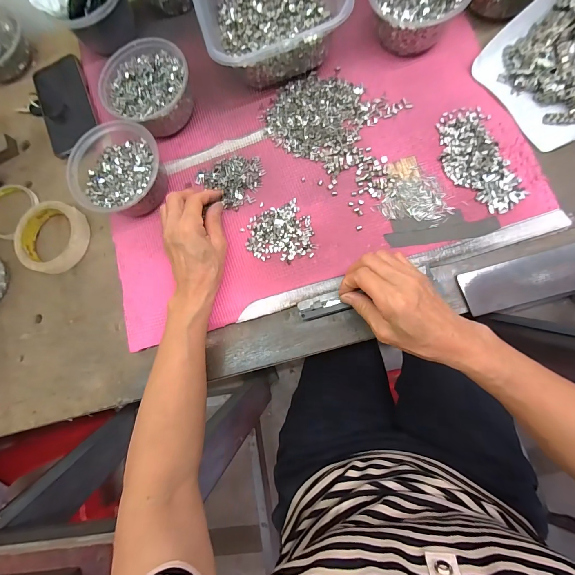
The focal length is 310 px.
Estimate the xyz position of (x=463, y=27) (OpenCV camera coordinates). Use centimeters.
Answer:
(22.3, -32.9, 39.3)

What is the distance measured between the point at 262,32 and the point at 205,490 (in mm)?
795

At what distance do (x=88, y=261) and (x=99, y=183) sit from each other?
4.39 inches

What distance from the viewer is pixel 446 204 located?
1.184 ft

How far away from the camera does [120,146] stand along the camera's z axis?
15.75 inches

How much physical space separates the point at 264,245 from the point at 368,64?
0.278 m

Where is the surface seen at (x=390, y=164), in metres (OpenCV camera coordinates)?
(0.126, -0.150, 0.380)

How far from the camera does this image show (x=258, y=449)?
864 millimetres

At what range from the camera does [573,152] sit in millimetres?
359

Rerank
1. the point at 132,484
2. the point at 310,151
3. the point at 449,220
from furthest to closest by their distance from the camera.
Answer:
the point at 310,151, the point at 449,220, the point at 132,484

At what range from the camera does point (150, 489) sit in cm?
28.8

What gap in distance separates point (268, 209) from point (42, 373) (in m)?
0.368

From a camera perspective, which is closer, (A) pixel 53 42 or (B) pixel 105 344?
(B) pixel 105 344

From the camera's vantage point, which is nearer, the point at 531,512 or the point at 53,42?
the point at 531,512

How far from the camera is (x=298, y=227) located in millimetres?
382

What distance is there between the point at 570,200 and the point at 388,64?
0.905ft

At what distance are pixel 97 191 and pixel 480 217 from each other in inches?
18.05

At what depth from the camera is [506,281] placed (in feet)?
1.135

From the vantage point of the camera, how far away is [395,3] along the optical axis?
38.7cm

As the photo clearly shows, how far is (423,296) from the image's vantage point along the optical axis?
28.1cm

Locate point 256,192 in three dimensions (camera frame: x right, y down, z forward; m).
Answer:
(-0.040, -0.122, 0.400)

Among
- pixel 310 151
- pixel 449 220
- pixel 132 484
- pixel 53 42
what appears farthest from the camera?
pixel 53 42
